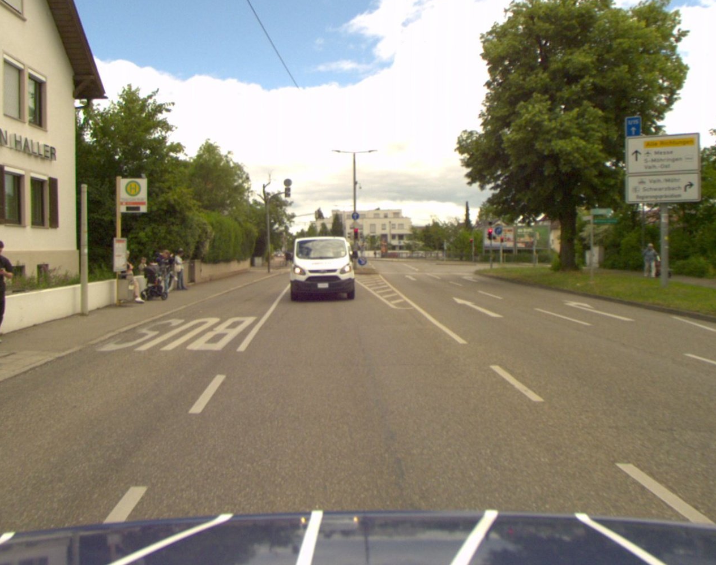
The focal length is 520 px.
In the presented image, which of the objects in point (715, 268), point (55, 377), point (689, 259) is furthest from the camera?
point (689, 259)

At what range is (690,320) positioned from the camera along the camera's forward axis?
13185 mm

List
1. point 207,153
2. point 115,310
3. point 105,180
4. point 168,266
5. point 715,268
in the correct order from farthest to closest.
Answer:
1. point 207,153
2. point 715,268
3. point 105,180
4. point 168,266
5. point 115,310

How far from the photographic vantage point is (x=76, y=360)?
26.1 feet

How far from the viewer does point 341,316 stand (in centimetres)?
1247

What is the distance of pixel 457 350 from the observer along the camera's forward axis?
8.50 m

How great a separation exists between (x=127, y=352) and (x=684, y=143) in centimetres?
1704

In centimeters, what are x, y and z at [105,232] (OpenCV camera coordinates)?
(-957, -187, 1853)

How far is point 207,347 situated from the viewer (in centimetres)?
879

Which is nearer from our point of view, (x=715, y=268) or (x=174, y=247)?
(x=174, y=247)

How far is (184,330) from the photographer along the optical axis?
35.4 ft

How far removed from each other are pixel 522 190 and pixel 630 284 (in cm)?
864

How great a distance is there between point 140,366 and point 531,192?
823 inches

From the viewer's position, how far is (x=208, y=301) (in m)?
16.8

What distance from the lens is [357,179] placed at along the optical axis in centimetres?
3804

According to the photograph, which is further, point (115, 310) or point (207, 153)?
point (207, 153)

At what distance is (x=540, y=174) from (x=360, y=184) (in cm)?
1533

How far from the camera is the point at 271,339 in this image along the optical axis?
9635 millimetres

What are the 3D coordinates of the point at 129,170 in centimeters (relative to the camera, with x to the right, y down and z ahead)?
(-879, -429, 1879)

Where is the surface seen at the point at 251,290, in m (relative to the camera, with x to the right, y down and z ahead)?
(-4.63, 0.32, 21.59)

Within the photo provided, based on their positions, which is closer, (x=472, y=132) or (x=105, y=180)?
(x=105, y=180)

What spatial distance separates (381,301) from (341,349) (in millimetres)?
7614

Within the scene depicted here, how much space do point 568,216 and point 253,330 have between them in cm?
2036
